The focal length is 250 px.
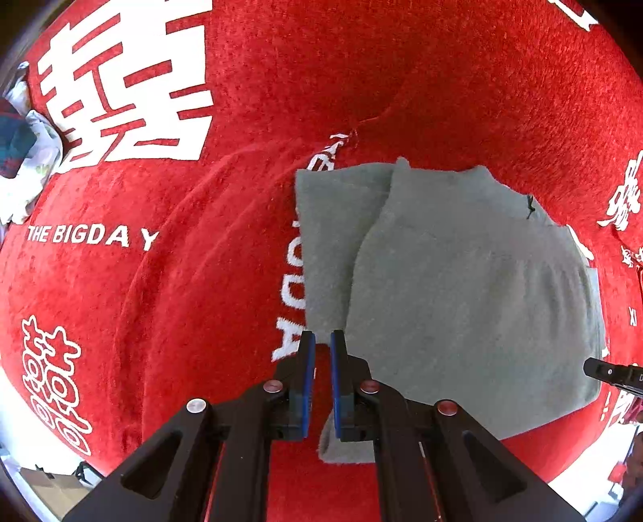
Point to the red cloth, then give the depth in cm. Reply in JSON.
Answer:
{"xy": [281, 80], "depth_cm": 20.4}

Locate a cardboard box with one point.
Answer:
[52, 488]

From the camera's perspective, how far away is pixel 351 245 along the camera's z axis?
19.5 cm

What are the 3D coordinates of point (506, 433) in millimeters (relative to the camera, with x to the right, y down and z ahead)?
(151, 132, 130)

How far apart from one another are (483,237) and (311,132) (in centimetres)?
22.3

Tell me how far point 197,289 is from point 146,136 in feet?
0.86

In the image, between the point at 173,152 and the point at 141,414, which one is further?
the point at 173,152

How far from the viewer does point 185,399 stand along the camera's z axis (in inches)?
6.61

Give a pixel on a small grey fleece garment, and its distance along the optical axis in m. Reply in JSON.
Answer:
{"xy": [454, 281], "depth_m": 0.182}

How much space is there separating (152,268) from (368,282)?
20.4cm

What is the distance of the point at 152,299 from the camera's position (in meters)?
0.20

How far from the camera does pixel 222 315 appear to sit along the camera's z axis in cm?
18.8

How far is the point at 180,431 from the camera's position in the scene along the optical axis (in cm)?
5.2

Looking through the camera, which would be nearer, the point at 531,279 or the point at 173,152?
the point at 531,279

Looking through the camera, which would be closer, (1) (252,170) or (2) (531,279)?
(2) (531,279)

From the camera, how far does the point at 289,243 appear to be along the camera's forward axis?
0.21 meters

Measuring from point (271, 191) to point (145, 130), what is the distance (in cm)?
25.4

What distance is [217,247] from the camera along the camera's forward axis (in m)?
0.20

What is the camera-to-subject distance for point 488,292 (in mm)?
175

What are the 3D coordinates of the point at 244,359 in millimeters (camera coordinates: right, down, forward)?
(-60, 67, 177)
